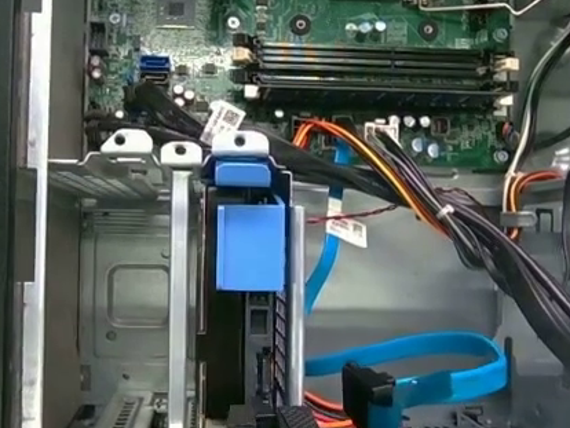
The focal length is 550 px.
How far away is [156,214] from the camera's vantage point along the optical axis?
31.2 centimetres

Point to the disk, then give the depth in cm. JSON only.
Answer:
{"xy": [247, 244], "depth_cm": 16.5}

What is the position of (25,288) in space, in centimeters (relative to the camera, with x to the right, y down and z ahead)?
(-7.2, 2.1, 14.6)

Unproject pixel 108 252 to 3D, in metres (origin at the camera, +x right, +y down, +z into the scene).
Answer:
(-0.102, 0.022, 0.307)

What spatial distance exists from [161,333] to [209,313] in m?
0.151

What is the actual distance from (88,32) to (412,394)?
0.241 metres

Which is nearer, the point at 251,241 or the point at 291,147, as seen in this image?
the point at 251,241

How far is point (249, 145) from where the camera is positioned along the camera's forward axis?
0.166m

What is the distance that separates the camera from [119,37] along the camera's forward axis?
299mm

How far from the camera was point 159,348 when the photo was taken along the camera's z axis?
1.016ft

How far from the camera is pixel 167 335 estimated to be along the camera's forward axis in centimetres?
31.1

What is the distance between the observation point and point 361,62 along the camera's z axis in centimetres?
31.0

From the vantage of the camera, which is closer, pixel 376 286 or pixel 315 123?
pixel 315 123

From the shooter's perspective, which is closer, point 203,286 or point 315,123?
point 203,286

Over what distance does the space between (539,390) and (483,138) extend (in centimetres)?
14.3

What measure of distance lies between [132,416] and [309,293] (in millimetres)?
107

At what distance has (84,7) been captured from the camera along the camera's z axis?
290mm

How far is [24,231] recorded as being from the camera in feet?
0.475

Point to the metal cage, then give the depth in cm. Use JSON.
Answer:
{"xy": [127, 284], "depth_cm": 30.9}
